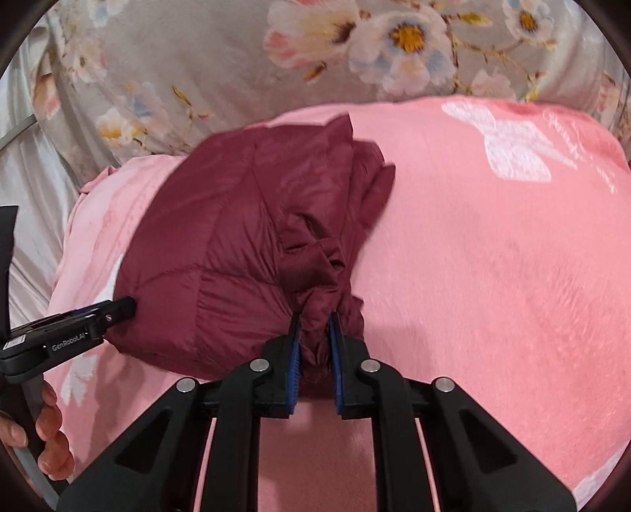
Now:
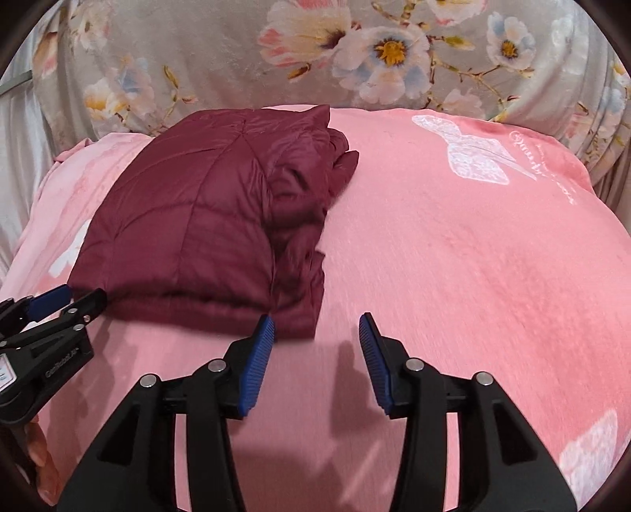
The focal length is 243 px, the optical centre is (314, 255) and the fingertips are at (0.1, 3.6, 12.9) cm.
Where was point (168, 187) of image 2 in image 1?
[177, 246]
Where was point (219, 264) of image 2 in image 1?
[235, 333]
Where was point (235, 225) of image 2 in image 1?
[247, 289]
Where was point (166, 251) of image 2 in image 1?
[183, 320]
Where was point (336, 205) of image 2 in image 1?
[374, 232]
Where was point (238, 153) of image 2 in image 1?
[246, 197]
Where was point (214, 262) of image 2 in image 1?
[230, 332]
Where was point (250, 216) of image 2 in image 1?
[262, 276]
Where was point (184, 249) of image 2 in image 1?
[199, 320]
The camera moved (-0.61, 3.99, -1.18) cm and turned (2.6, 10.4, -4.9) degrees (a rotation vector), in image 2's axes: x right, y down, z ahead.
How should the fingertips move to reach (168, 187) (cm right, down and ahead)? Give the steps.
In image 1: (177, 246)
Lens distortion: too large to triangulate
Estimated depth: about 14.9 cm
Right of the camera: about -10.7 cm
Down from the camera: about -5.0 cm
From the fingertips = (right, down, depth) - fingertips = (-10.7, -5.0, 14.9) - (0.1, 3.6, 12.9) = (-10.8, -8.6, 2.0) cm
Between the fingers? no
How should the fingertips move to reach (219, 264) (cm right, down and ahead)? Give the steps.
In image 1: (235, 333)
Lens distortion: small
Corrected for the turn = (235, 333) rotated by (-2.6, -10.4, 4.9) degrees = (173, 343)
Disparity in y = 343 - 264 = 79 px
Pixels from centre = 343 - 255 = 88 px
Depth = (focal length * move down - pixels from centre * move ahead) / disparity = (243 * 3.99 - 88 * (-1.18)) / 79 = (969.57 - (-103.84)) / 79 = 1073.41 / 79 = 13.6 cm
Right of the camera: about -5.6 cm
Down from the camera: about 0.5 cm
From the fingertips = (right, down, depth) - fingertips = (-5.6, 0.5, 13.6) - (0.1, 3.6, 12.9) = (-5.7, -3.1, 0.7) cm
Between the fingers? no
